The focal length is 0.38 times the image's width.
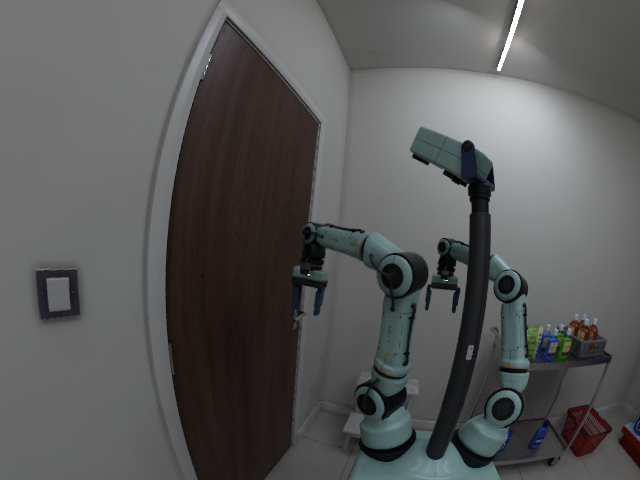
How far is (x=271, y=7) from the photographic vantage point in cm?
64.3

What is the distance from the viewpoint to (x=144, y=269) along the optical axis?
0.42 metres

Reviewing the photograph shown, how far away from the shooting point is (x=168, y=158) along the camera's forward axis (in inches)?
17.09

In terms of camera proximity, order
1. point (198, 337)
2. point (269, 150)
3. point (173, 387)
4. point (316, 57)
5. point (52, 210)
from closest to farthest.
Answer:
point (52, 210) < point (173, 387) < point (198, 337) < point (269, 150) < point (316, 57)

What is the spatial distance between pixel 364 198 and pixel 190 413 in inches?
59.77

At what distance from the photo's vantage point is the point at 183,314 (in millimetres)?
525

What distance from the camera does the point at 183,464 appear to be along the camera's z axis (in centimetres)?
42.4

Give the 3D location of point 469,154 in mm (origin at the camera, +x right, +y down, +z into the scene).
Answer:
(324, -185, 440)

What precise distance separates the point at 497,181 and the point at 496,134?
0.35 metres

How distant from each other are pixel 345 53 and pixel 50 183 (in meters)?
1.93

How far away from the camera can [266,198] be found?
843 mm

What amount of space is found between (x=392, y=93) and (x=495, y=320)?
5.822 feet

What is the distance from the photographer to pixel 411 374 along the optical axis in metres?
1.45

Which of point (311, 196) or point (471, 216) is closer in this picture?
point (471, 216)

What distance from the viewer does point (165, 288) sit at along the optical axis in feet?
1.57

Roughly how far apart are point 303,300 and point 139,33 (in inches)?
48.19

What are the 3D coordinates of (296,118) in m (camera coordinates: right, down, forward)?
(-0.103, -0.530, 0.978)

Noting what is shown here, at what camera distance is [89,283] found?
29.6 cm

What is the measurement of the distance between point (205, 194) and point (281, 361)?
2.745 ft

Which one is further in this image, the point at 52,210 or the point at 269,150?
the point at 269,150

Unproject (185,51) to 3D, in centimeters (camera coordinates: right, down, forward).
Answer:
(-32.4, -45.4, 40.3)

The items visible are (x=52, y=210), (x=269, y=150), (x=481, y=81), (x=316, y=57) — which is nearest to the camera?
(x=52, y=210)

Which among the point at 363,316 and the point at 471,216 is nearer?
the point at 471,216
